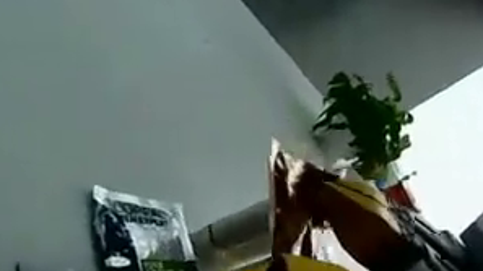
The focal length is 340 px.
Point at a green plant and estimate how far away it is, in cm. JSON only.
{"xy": [376, 120], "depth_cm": 106.6}
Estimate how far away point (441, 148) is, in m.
2.393
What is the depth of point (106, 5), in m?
0.434
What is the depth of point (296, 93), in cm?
132.5
